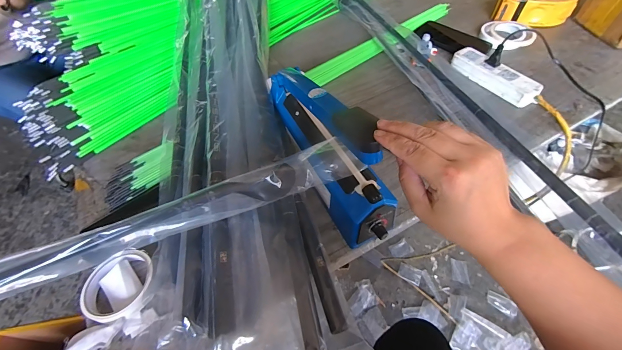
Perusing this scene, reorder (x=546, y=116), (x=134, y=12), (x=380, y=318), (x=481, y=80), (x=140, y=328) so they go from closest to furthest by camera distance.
(x=140, y=328)
(x=546, y=116)
(x=481, y=80)
(x=134, y=12)
(x=380, y=318)

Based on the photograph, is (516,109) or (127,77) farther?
(127,77)

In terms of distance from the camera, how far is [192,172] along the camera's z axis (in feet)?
1.380

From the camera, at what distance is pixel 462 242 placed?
9.40 inches

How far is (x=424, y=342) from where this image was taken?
583 millimetres

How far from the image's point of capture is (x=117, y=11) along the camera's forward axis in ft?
2.704

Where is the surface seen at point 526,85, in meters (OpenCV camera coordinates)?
(0.388, -0.160, 0.516)

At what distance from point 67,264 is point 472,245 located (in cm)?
35.8

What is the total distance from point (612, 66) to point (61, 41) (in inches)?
49.91

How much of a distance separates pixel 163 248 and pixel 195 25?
0.595 m

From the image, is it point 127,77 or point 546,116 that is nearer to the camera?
point 546,116

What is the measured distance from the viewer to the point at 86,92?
0.609 metres

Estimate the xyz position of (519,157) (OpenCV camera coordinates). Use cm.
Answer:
(32.8, -2.8, 45.1)

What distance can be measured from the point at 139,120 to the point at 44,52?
0.447 meters

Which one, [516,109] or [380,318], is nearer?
[516,109]

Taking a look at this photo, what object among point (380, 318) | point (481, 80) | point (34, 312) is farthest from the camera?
point (34, 312)

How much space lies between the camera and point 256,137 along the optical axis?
1.354ft

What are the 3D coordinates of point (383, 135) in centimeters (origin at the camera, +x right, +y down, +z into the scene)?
(6.5, -3.5, 25.5)

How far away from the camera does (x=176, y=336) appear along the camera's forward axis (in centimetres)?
29.3

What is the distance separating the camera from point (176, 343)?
289mm

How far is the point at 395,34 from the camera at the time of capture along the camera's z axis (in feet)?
2.158

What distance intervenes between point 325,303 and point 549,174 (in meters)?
0.381

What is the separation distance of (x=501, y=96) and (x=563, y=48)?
24.6cm
